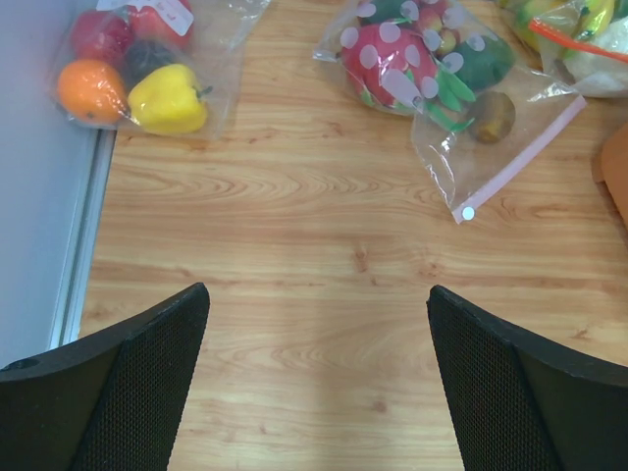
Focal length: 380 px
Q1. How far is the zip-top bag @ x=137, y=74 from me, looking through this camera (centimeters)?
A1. 45.3 centimeters

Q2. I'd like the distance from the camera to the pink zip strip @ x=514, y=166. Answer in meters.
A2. 0.468 meters

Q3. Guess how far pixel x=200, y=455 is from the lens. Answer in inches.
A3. 16.0 inches

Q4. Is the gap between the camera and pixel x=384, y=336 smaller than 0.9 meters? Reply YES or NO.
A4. YES

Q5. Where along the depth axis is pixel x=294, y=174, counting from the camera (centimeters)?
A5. 49.3 centimeters

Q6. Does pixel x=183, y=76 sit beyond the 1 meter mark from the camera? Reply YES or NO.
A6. NO

